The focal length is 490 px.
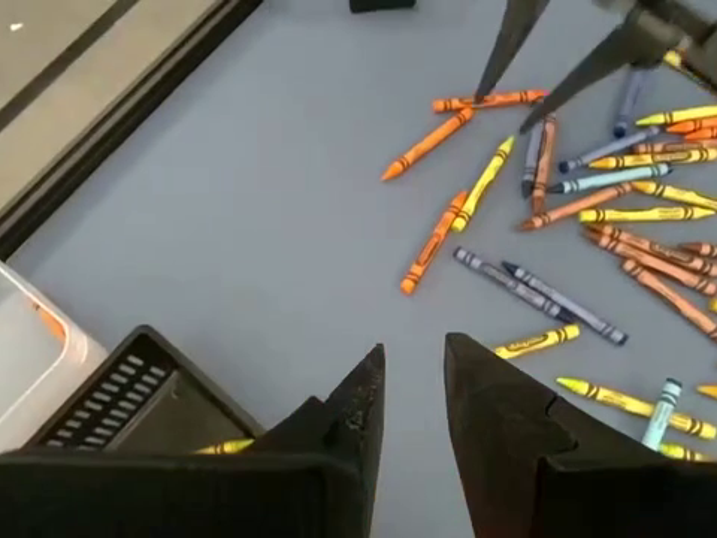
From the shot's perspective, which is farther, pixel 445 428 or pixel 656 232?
pixel 656 232

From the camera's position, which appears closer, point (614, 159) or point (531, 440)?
point (531, 440)

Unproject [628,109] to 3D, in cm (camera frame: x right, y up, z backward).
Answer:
(20.9, 12.4, -37.5)

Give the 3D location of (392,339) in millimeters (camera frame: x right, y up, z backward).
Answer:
(22, -48, -325)

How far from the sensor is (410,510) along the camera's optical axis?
286mm

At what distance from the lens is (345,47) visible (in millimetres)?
422

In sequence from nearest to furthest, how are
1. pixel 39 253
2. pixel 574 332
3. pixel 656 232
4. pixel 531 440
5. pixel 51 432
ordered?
pixel 531 440, pixel 51 432, pixel 574 332, pixel 656 232, pixel 39 253

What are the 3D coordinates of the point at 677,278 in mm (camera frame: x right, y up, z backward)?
(213, -6, -322)

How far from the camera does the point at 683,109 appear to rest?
374mm

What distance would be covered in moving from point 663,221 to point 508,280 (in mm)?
123

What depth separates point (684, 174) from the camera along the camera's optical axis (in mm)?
355

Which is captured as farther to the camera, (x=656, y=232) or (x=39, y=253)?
(x=39, y=253)

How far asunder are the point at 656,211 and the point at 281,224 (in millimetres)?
269

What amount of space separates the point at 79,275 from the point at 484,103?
33.9 centimetres

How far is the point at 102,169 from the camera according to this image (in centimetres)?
39.3

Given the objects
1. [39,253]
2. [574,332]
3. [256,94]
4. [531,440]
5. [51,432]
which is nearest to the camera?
[531,440]

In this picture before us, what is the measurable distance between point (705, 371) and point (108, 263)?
0.417 m

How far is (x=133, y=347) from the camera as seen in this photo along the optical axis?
0.284 meters

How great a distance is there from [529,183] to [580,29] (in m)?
0.165

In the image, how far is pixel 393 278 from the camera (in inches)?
13.41

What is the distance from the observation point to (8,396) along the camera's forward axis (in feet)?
1.071

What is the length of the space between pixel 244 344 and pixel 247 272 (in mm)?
53

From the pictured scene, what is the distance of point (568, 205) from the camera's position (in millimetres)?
347
